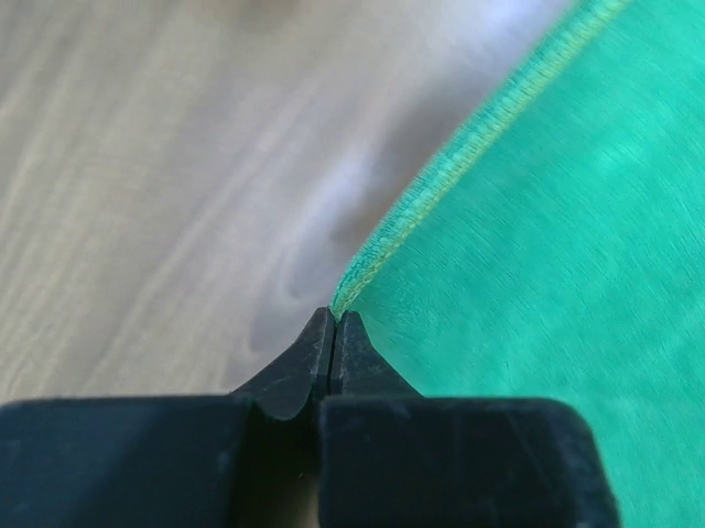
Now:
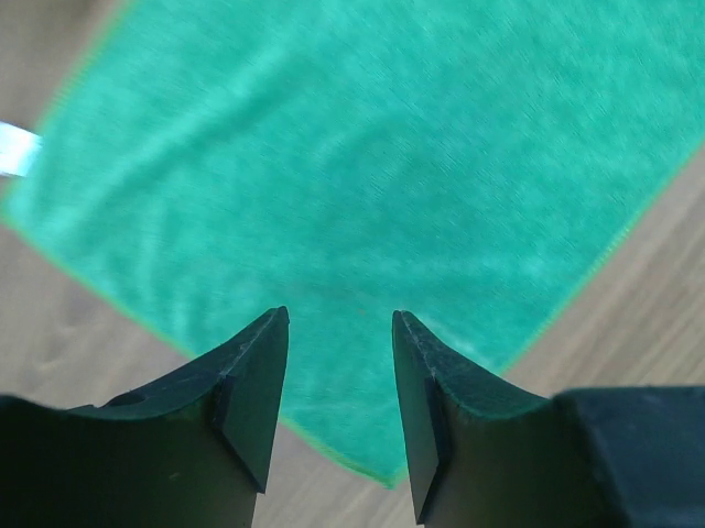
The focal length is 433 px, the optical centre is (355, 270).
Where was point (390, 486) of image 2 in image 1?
out of view
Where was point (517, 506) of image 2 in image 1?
on the gripper
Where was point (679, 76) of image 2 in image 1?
out of view
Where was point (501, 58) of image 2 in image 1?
out of view
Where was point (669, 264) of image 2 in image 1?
out of view
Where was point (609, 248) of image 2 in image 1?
out of view
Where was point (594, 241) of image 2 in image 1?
out of view
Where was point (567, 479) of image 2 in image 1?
on the gripper
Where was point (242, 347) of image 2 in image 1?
on the gripper
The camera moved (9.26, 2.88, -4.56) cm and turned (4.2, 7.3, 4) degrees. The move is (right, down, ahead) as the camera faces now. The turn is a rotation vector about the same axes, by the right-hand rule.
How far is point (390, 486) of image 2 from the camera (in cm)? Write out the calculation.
In image 1: out of view, so can't triangulate
Estimated depth ≈ 26.5 cm
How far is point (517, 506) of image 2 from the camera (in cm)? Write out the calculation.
In image 1: it moves with the camera, so can't triangulate
Estimated depth ≈ 4.9 cm
